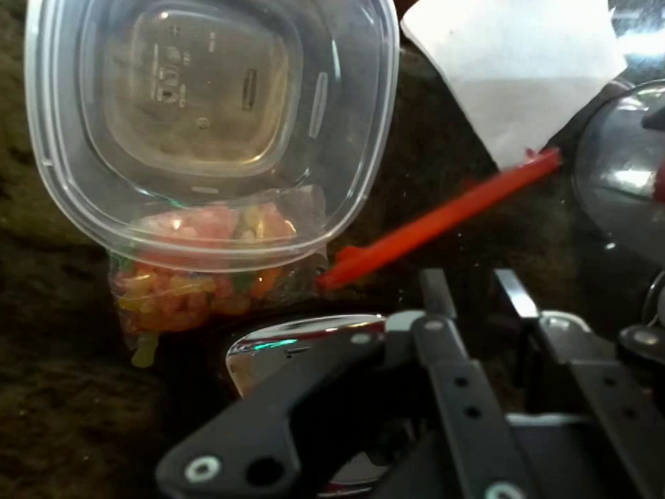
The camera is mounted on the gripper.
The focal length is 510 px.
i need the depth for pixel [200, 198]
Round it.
approx. 0.31 meters
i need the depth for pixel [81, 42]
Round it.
approx. 0.24 meters
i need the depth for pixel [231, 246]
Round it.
approx. 0.26 meters
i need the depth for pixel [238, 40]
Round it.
approx. 0.30 meters
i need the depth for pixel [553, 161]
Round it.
approx. 0.42 meters
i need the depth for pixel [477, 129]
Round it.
approx. 0.39 meters
